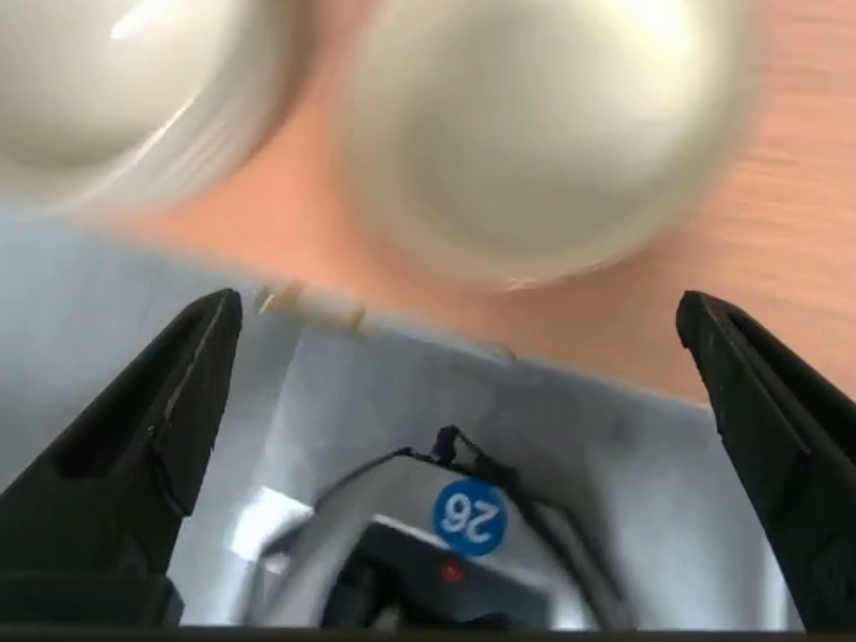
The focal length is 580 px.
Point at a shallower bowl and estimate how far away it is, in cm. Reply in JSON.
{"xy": [539, 123], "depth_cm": 22.1}
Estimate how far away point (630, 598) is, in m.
0.86
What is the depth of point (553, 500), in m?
0.91
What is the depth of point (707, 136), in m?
0.19
